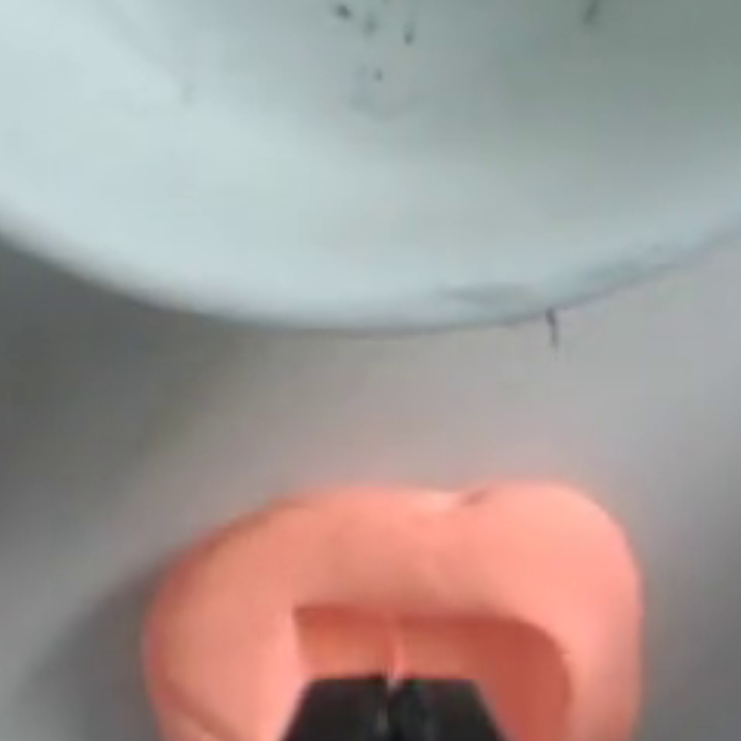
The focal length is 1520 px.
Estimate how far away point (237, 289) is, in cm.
13.1
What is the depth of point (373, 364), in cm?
18.9
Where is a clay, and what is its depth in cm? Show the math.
Location: (218, 658)
Endpoints: (140, 664), (641, 631)
Apparent span = √((641 − 140)² + (664 − 631)²) = 502 px
Actual span ≈ 6.2 cm
Depth = focal length × actual span / apparent span = 1520 × 6.2 / 502 = 18.8 cm
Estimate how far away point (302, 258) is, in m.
0.135
